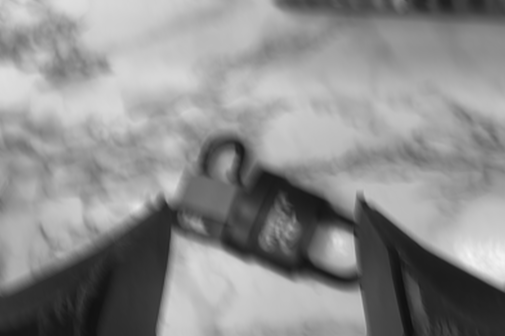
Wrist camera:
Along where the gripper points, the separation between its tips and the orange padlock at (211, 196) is 105 mm.
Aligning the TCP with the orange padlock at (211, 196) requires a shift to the left.
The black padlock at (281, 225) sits 152 mm from the gripper's fingertips.
